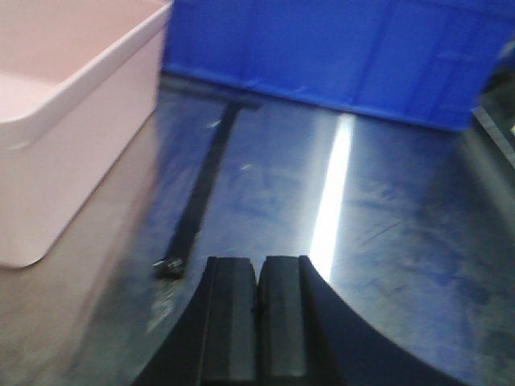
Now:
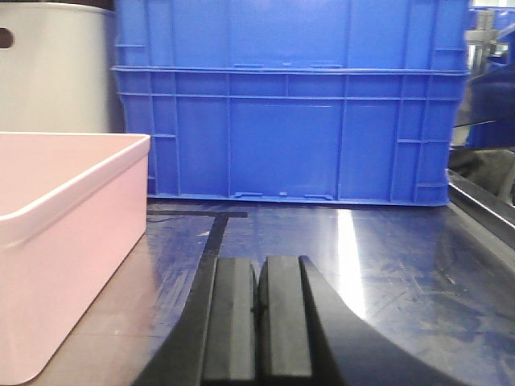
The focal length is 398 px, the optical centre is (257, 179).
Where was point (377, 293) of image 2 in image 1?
[370, 222]
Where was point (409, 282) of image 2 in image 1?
[403, 214]
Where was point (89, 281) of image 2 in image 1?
[94, 168]
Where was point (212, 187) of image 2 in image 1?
[226, 70]
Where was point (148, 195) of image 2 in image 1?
[161, 68]
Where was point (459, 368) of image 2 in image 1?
[427, 310]
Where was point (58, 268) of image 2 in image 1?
[63, 162]
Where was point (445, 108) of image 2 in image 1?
[500, 27]
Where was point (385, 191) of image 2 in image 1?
[406, 106]
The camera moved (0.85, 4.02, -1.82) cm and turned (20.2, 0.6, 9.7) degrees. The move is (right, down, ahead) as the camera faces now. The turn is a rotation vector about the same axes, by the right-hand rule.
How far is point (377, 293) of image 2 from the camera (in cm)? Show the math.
Same point in image 1: (370, 222)
Lens distortion: small
With the camera's turn undone = (370, 222) rotated by (-20.2, -0.6, -9.7) degrees = (395, 353)
Parallax in y = 353 - 293 = 60 px
Pixels from centre = 353 - 179 = 174 px
Depth = (focal length * move down - pixels from centre * move ahead) / parallax = (398 * 4.02 - 174 * (-1.82)) / 60 = (1599.96 - (-316.68)) / 60 = 1916.64 / 60 = 31.9 cm
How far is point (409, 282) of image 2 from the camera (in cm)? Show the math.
Same point in image 1: (403, 214)
Lens distortion: small
With the camera's turn undone = (403, 214) rotated by (-20.2, -0.6, -9.7) degrees = (428, 337)
Parallax in y = 337 - 282 = 55 px
Pixels from centre = 337 - 179 = 158 px
Depth = (focal length * move down - pixels from centre * move ahead) / parallax = (398 * 4.02 - 158 * (-1.82)) / 55 = (1599.96 - (-287.56)) / 55 = 1887.52 / 55 = 34.3 cm
